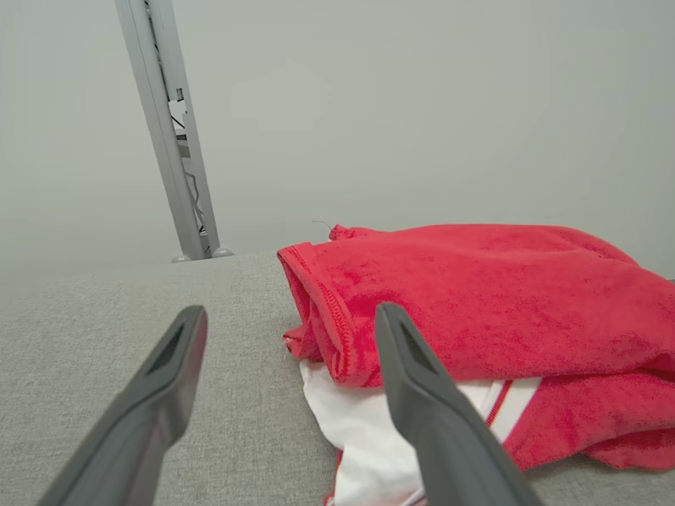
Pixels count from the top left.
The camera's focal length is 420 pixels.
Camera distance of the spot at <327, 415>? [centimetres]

Approximately 20.6 centimetres

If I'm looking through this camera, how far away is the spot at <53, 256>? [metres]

Approximately 0.675 metres

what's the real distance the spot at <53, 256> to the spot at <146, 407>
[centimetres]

Approximately 76.1 centimetres

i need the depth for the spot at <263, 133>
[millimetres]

Approximately 662 millimetres

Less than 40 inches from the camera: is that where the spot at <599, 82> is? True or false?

True

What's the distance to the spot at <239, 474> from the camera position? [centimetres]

Approximately 19.2 centimetres

